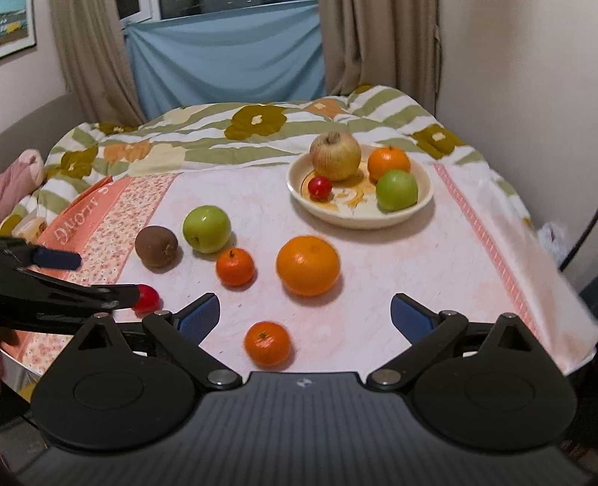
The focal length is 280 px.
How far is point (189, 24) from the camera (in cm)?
115.0
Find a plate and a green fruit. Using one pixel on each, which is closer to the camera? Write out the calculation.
Plate: pixel (351, 206), depth ≈ 35.3 cm
Green fruit: pixel (206, 227), depth ≈ 28.5 cm
Compare the depths: 28.5 < 35.3
Closer: green fruit
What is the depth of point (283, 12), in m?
1.169
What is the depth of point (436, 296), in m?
0.248
